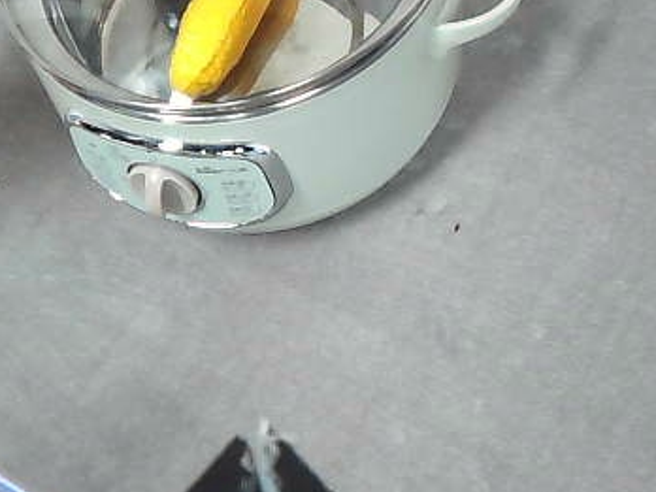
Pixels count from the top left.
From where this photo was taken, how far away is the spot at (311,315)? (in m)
From where the picture was taken, the spot at (311,315) is about 0.493 m away.

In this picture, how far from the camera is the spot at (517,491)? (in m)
From the viewpoint of this photo, the spot at (517,491) is 0.440 m away.

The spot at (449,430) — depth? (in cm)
The z-distance from the camera to the spot at (449,430) is 45.7 cm.

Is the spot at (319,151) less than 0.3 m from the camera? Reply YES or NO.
NO.

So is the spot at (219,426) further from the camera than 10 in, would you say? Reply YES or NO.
YES.

